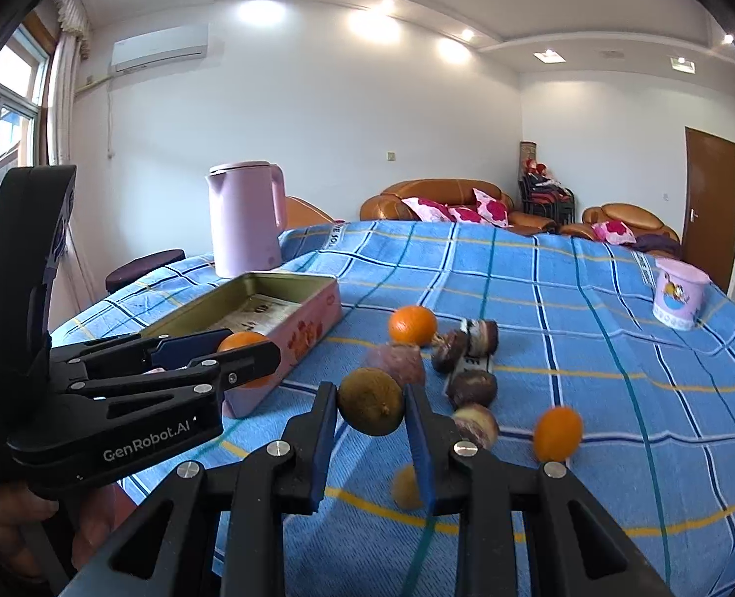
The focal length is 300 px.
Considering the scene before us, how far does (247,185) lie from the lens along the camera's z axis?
47.9cm

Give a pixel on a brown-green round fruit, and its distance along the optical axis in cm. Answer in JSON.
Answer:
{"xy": [370, 402], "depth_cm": 10.7}

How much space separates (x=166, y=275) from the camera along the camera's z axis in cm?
49.0

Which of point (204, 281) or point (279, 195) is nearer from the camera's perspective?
point (204, 281)

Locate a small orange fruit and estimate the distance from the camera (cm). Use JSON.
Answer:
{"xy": [557, 434], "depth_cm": 14.2}

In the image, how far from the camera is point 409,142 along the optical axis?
278.3 centimetres

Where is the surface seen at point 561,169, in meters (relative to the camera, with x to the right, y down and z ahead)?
(2.721, -1.856, 3.345)

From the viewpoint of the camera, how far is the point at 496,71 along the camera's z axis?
3099 mm

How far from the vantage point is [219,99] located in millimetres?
1763

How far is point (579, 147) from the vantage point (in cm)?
300.0

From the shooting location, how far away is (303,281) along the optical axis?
375 mm

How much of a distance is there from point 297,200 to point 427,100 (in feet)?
7.56

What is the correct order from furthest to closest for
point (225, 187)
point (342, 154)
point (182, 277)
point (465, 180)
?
point (465, 180) > point (342, 154) > point (182, 277) > point (225, 187)

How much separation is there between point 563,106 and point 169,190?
479.8 cm

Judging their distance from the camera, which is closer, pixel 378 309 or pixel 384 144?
pixel 378 309

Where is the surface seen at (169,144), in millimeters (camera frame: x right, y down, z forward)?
(-1466, -1163, 1677)

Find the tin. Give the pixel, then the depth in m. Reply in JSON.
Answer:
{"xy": [310, 333], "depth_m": 0.296}

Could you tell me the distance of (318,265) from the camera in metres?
0.52

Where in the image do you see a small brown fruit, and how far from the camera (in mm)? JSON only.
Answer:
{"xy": [406, 488], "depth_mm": 133}

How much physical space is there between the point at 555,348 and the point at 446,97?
356.7 cm

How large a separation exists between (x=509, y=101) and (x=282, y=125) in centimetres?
334.9
